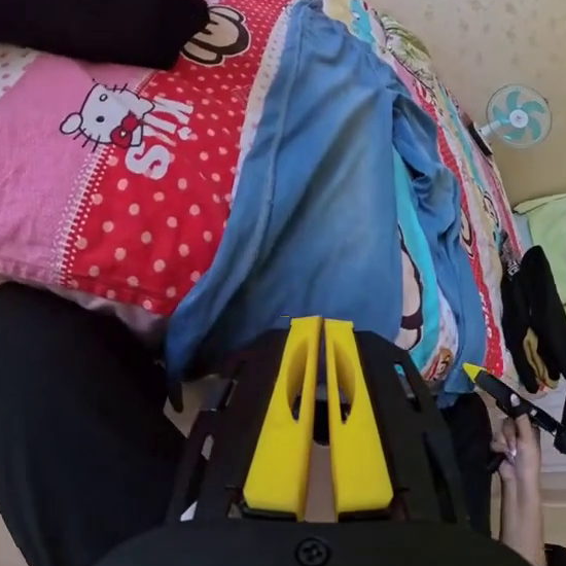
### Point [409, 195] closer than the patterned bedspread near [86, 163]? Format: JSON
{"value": false}

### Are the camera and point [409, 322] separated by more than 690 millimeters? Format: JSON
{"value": false}

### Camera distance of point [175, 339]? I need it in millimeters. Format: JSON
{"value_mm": 228}

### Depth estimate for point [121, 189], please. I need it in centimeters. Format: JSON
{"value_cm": 20}

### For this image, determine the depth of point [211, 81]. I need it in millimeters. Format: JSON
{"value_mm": 292}

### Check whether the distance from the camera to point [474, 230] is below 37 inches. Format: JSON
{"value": true}

